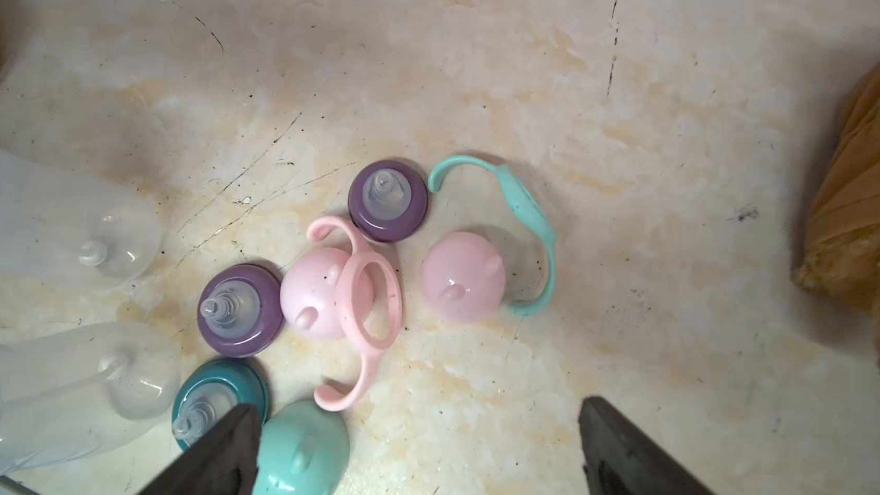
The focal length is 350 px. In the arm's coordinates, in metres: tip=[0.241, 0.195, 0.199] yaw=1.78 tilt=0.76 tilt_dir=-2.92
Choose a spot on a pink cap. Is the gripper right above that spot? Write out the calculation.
Pink cap: pixel (313, 294)
Where the gripper would land: (420, 375)
Gap right in the image ≈ -0.073 m
Gap up in the image ≈ 0.051 m
Image right, in the arm's axes = (cos(yaw), sin(yaw)) = (cos(1.78), sin(1.78)) = (-0.208, 0.978)
Image up, in the arm's axes = (-sin(yaw), cos(yaw)) = (-0.978, -0.208)
Move = gap right · image right + gap up · image up = -0.073 · (-0.208, 0.978) + 0.051 · (-0.978, -0.208) = (-0.035, -0.082) m
Target = tip + move = (0.241, 0.195) + (-0.035, -0.082) = (0.206, 0.113) m
Distance to move = √((-0.035)² + (-0.082)²) = 0.089 m
Lined up (within 0.02 m)? 0.089 ≥ 0.02, so no
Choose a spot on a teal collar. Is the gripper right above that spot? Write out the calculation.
Teal collar: pixel (217, 395)
Where the gripper would land: (420, 375)
Gap right in the image ≈ -0.144 m
Gap up in the image ≈ -0.011 m
Image right, in the arm's axes = (cos(yaw), sin(yaw)) = (cos(1.78), sin(1.78)) = (-0.208, 0.978)
Image up, in the arm's axes = (-sin(yaw), cos(yaw)) = (-0.978, -0.208)
Move = gap right · image right + gap up · image up = -0.144 · (-0.208, 0.978) + (-0.011) · (-0.978, -0.208) = (0.041, -0.139) m
Target = tip + move = (0.241, 0.195) + (0.041, -0.139) = (0.282, 0.056) m
Distance to move = √(0.041² + (-0.139)²) = 0.145 m
Lined up (within 0.02 m)? 0.145 ≥ 0.02, so no
